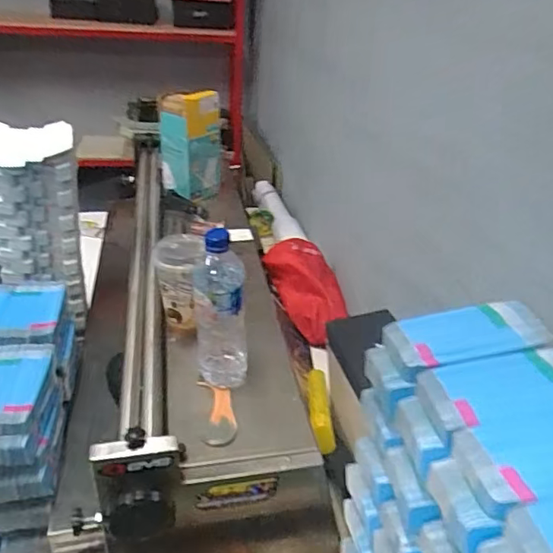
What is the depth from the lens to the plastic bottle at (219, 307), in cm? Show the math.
Opposite edges: (216, 227), (222, 388)
Real size across the line of sight: about 21.6 cm
Size in the image = sqrt((222 - 216)^2 + (388 - 227)^2) = 161 px
Focal length: about 530 px
Distance from the camera = focal length * real size / size in the image = 530 * 21.6 / 161 = 71.1 cm
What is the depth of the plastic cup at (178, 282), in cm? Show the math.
Opposite edges: (184, 233), (172, 328)
Real size across the line of sight: about 14.6 cm
Size in the image = sqrt((184 - 172)^2 + (328 - 233)^2) = 96 px
Distance from the camera = focal length * real size / size in the image = 530 * 14.6 / 96 = 80.6 cm
